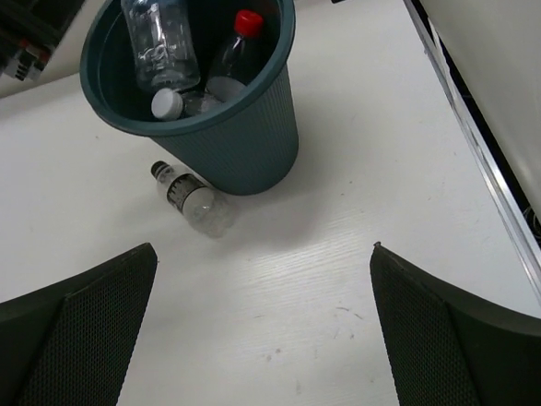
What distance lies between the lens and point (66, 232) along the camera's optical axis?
0.610 meters

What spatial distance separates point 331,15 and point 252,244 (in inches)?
17.01

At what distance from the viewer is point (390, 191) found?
0.510 m

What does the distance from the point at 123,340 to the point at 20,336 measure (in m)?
0.051

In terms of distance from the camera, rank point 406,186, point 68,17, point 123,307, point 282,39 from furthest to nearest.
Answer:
point 406,186
point 282,39
point 68,17
point 123,307

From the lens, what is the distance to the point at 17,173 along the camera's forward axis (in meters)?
0.680

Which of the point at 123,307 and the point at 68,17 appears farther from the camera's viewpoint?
the point at 68,17

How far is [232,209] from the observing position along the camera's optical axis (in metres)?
0.555

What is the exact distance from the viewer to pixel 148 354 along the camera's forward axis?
506 mm

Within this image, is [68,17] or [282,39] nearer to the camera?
[68,17]

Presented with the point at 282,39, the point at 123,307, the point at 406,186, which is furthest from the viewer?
the point at 406,186

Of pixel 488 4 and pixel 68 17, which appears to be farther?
pixel 488 4

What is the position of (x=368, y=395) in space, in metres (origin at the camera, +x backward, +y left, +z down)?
(-0.430, -0.119, 0.235)

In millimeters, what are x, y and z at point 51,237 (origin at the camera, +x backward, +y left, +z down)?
(-614, 373, 59)

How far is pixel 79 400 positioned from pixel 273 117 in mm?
338

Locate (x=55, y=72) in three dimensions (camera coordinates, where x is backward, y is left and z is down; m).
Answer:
(-0.735, 0.433, -0.263)

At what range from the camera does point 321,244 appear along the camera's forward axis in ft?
1.660

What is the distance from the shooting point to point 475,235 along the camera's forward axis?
464mm

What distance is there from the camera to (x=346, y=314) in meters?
0.467

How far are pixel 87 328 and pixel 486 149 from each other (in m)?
0.559

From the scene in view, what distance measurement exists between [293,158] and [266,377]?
0.308 m

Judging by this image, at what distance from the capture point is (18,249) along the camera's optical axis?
0.620 metres

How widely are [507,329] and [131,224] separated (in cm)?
58.7
